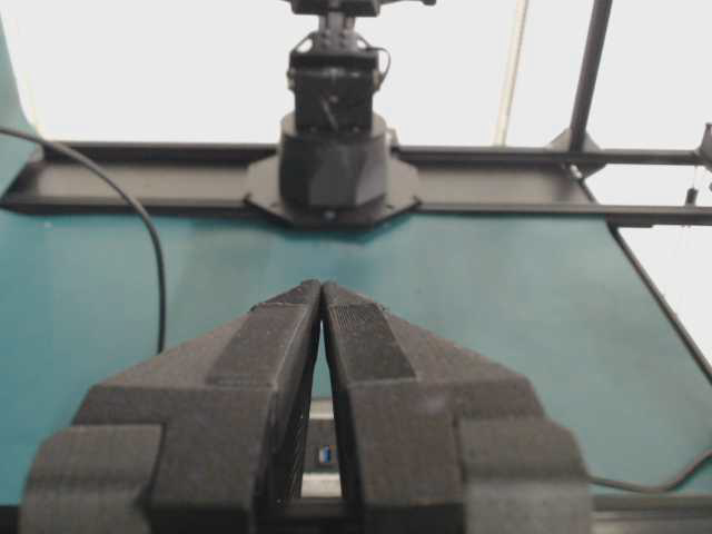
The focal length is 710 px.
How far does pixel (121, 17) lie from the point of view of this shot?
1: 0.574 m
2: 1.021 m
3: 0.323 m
2
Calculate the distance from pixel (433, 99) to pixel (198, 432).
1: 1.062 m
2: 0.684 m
1
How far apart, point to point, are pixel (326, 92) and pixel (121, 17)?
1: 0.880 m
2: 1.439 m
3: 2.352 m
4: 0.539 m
4
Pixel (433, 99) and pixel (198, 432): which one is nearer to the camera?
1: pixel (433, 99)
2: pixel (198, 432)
2
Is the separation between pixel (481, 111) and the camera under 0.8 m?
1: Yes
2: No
2
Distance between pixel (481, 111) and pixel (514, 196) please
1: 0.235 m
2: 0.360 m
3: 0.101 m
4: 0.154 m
2
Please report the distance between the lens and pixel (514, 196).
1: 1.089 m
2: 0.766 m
2
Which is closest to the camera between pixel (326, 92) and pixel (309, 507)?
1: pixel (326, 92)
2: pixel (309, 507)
2
